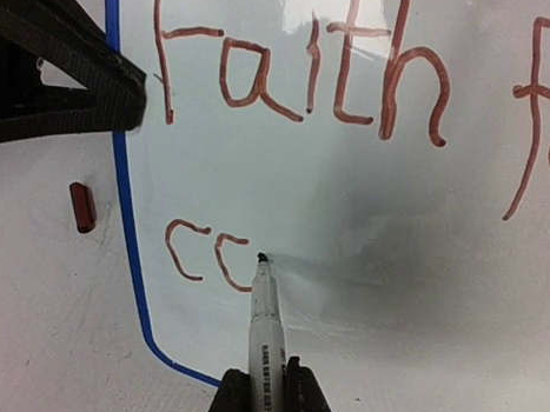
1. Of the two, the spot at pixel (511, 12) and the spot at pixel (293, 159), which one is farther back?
the spot at pixel (293, 159)
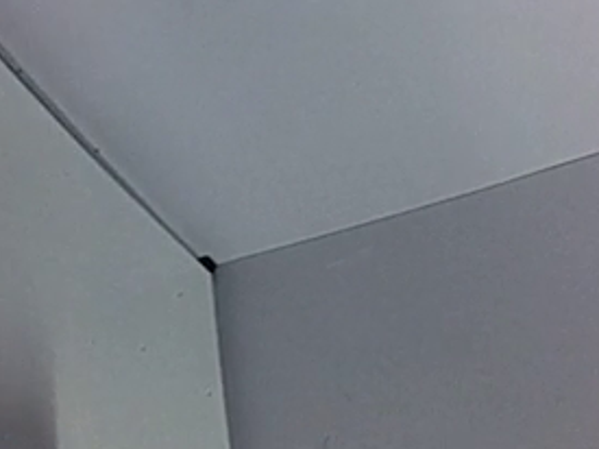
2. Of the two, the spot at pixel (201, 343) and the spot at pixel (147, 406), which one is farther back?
the spot at pixel (201, 343)
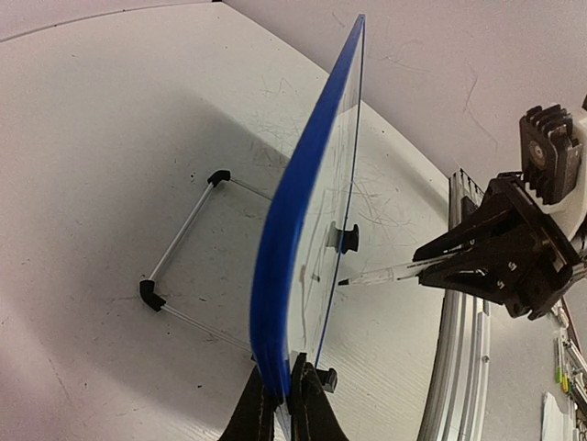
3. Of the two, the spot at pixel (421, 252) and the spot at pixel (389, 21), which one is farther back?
the spot at pixel (389, 21)
